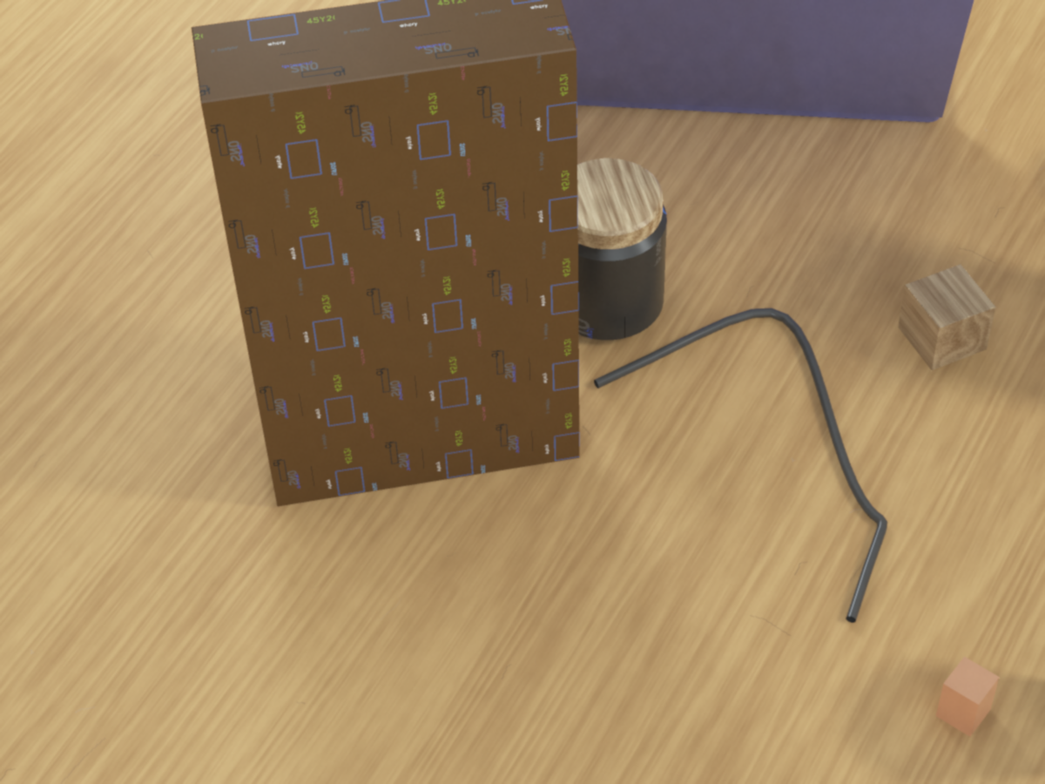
less depth (the laptop at (770, 56) vs the box at (401, 235))	The box.
true distance the box at (401, 235) to the laptop at (770, 56)	38 centimetres.
the cube at (946, 316) distance from lens	125 centimetres.
farther object (the surface at (329, 181) | the jar at (619, 248))	The jar at (619, 248).
the surface at (136, 79) minus the surface at (411, 246) depth	38 centimetres.
proximity winner the surface at (417, 339) vs the surface at (689, 122)	The surface at (417, 339).
camera depth of the surface at (590, 334)	129 centimetres.
